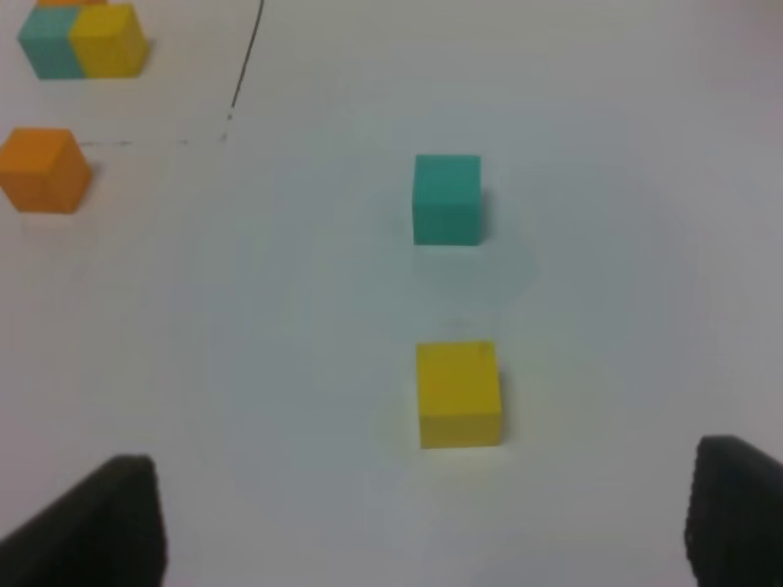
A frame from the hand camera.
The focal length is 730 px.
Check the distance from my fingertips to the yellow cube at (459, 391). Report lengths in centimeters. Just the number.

23.8

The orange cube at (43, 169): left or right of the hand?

left

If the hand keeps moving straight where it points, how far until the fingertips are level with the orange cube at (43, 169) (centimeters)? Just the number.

35.4

